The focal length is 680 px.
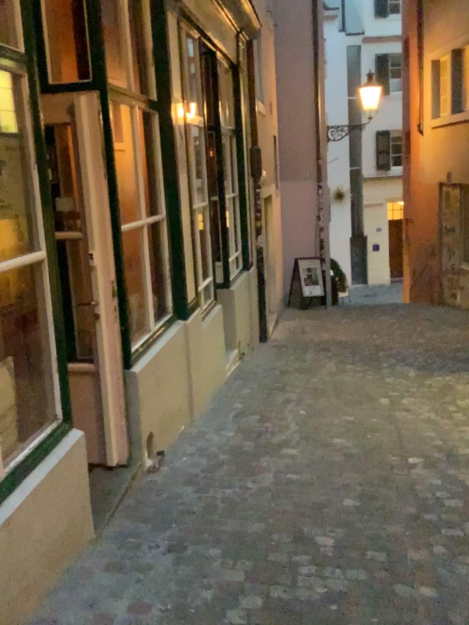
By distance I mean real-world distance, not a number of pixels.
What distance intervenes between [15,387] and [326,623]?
1456mm

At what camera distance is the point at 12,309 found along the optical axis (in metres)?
2.69

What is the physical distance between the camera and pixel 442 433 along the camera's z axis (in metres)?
4.69

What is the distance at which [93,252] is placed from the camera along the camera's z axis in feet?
11.8

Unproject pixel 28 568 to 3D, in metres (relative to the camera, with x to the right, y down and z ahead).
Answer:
(-0.74, 0.92, 2.48)

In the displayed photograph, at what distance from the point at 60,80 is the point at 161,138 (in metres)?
1.56

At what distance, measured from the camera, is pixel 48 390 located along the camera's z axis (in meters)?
2.95

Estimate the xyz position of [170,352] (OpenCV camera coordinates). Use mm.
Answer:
(-415, 257, 4449)

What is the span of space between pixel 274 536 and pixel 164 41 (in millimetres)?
3412

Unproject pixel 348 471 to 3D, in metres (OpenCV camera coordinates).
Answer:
(0.66, 0.92, 4.02)

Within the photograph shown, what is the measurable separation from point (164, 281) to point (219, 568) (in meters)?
2.29

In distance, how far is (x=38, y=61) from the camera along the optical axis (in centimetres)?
280

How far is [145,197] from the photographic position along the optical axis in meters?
4.43

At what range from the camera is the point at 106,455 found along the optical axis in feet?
12.7

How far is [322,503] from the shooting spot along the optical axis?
3.55 m

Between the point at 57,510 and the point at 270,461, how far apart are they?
1.69 meters

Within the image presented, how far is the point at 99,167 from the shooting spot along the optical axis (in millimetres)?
3585
